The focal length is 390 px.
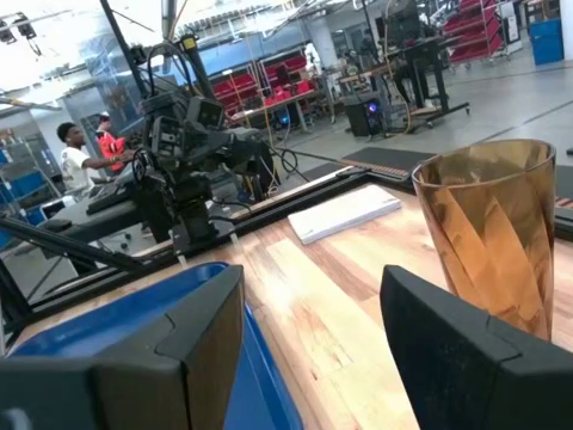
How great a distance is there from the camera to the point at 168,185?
713 mm

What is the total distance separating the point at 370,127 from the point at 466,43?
1.661m

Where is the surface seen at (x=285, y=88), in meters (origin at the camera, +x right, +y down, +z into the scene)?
(-0.012, -1.657, 5.103)

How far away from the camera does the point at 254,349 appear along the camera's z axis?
38.9cm

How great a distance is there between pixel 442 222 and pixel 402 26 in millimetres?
5071

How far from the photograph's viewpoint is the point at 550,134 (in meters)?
3.180

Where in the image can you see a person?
(75, 151)

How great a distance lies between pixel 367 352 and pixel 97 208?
1197mm

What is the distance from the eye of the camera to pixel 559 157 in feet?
9.296

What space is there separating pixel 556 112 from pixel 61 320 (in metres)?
4.262

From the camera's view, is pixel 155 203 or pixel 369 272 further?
pixel 155 203

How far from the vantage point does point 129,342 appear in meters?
0.064

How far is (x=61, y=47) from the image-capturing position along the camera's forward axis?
4443mm

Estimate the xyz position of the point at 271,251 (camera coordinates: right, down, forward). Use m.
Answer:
(-0.025, 0.059, 0.634)

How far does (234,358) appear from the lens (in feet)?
0.300

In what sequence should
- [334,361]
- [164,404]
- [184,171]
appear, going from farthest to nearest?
[184,171]
[334,361]
[164,404]

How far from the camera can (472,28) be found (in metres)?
5.002

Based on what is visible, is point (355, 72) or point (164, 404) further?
point (355, 72)
